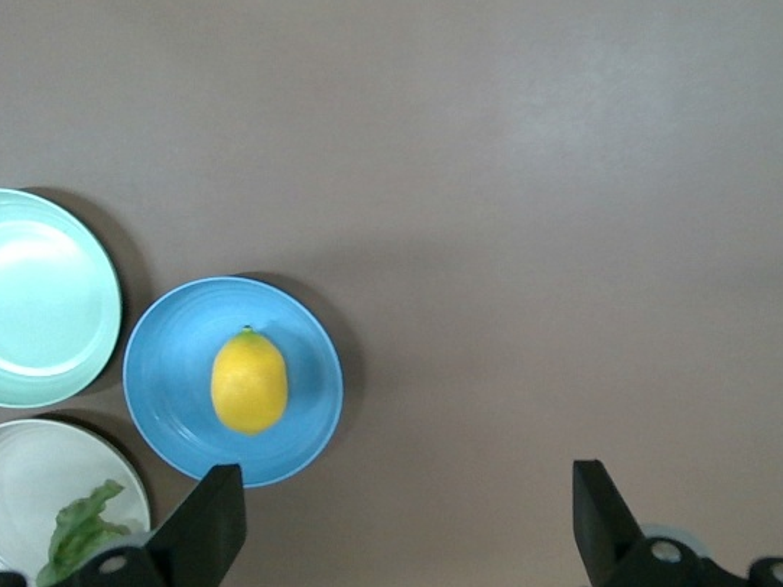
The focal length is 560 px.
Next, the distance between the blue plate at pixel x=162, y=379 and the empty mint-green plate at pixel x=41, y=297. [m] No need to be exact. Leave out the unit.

0.14

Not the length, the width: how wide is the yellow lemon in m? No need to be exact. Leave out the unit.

0.07

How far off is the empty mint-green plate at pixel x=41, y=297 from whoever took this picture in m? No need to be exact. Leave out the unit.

0.51

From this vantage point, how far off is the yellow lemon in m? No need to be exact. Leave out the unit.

0.45

